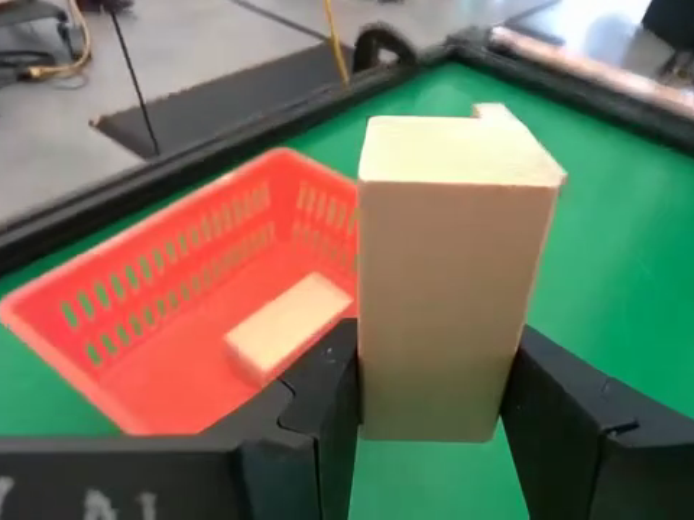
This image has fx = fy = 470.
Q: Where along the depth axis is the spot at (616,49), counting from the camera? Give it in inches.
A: around 113.2 inches
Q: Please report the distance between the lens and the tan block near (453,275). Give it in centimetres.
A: around 7.7 centimetres
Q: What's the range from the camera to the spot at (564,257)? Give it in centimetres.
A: around 30.4 centimetres
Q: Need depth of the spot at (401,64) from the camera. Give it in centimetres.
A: around 47.9 centimetres
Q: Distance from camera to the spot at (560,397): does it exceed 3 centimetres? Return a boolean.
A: true
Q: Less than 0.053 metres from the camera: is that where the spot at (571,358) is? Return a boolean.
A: false
